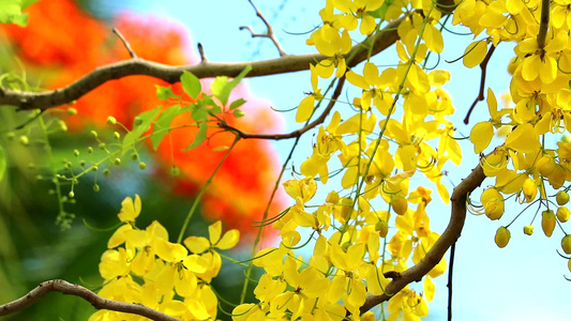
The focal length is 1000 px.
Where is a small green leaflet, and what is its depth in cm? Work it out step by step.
Position in the image: (139, 127)
Endpoints: (123, 154), (159, 106)
Size in the image = sqrt((159 - 123)^2 + (154 - 106)^2) = 60 px
Actual size: about 6.7 cm
Depth = focal length * actual size / size in the image = 1000 * 6.7 / 60 = 111.7 cm
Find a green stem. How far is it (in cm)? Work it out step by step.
Position in the image: (203, 192)
Endpoints: (177, 242), (237, 136)
Size in the image = sqrt((237 - 177)^2 + (242 - 136)^2) = 122 px
Actual size: about 12.6 cm
Depth = focal length * actual size / size in the image = 1000 * 12.6 / 122 = 103.3 cm
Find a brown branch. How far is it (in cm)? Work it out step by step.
Position in the image: (437, 245)
Endpoints: (363, 312), (484, 176)
Size in the image = sqrt((484 - 363)^2 + (312 - 176)^2) = 182 px
Actual size: about 16.0 cm
Depth = focal length * actual size / size in the image = 1000 * 16.0 / 182 = 87.9 cm
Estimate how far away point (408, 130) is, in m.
0.99
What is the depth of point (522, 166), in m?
0.84
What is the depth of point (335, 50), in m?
0.94
